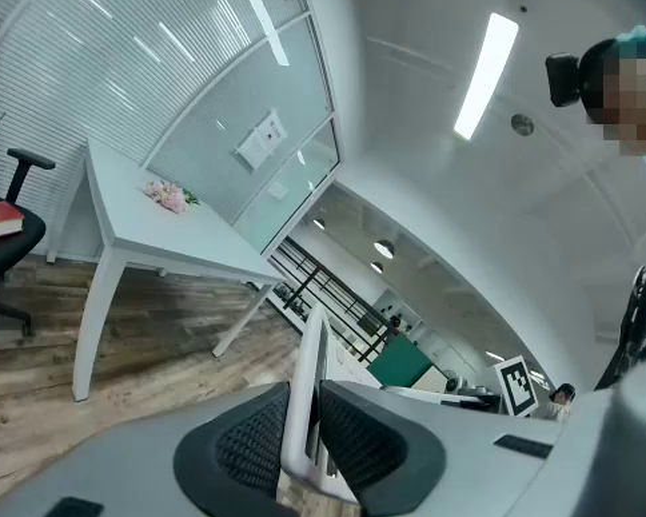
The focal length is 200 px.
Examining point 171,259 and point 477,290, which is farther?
point 477,290

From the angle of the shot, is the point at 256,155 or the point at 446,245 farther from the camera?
the point at 446,245

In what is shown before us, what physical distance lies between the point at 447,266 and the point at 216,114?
3278 millimetres

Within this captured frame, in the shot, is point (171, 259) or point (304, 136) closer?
point (171, 259)

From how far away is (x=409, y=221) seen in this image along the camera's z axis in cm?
295.2

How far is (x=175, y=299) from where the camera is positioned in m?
1.408

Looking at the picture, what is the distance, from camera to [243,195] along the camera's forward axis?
1.943 m

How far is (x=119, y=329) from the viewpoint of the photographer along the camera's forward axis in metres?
0.774

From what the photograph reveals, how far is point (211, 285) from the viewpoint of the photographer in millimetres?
2131

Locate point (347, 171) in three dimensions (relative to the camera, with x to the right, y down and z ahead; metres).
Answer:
(0.408, -1.407, 3.207)

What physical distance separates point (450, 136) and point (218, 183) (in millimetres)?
3131

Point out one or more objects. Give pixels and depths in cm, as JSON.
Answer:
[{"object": "calculator", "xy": [307, 394], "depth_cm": 8.9}]

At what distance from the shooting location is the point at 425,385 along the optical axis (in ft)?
7.709

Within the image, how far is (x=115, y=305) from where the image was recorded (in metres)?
0.866

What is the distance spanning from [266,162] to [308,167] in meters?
0.845

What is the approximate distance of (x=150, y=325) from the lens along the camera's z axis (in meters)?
0.989

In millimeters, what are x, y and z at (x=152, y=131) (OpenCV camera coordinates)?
(-994, -816, 898)

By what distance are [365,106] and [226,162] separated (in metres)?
2.056
